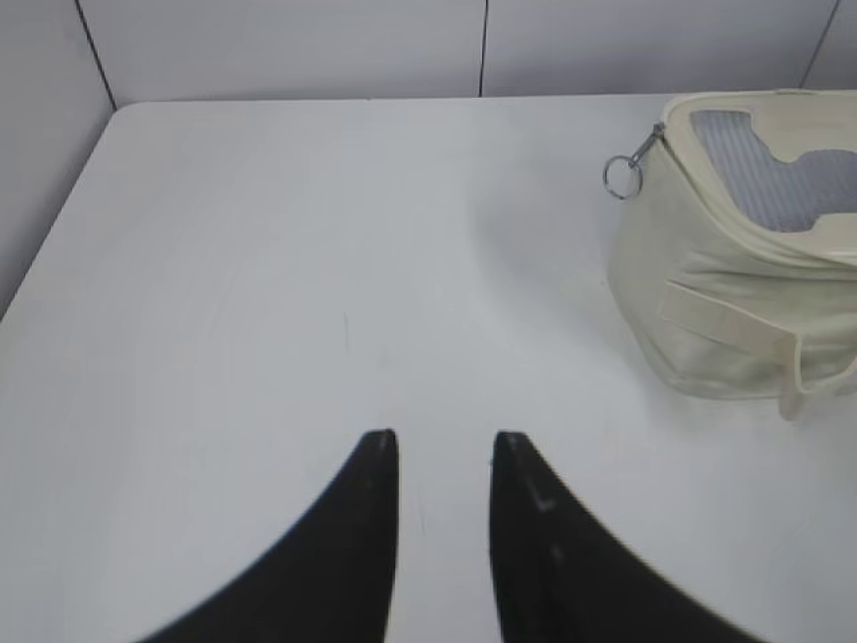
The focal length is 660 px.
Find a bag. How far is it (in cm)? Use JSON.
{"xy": [733, 271], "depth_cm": 36.7}
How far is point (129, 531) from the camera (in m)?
0.362
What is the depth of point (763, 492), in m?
0.386
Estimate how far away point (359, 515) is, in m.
0.087
